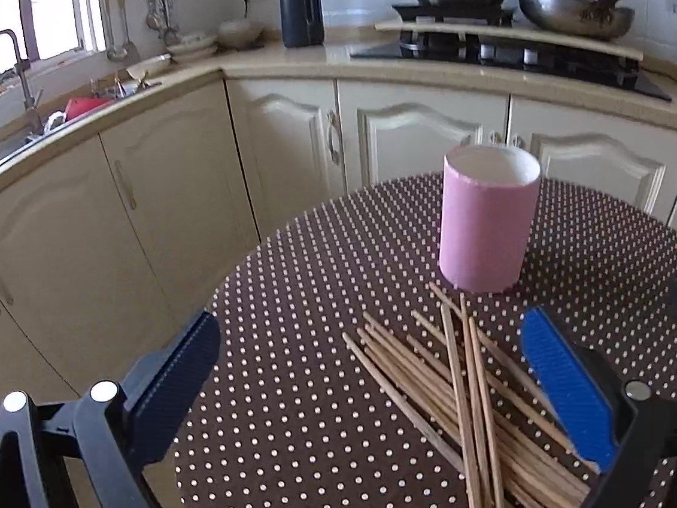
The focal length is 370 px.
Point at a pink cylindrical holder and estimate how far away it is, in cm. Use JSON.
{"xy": [488, 220], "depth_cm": 26.5}
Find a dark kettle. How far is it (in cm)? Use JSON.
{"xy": [301, 14], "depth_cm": 103.7}
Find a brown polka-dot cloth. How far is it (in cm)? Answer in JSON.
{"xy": [318, 286], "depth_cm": 32.6}
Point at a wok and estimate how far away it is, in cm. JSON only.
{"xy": [576, 14], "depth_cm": 61.9}
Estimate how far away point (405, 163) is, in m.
0.849
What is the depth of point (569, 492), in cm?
14.8
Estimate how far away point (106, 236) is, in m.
0.732
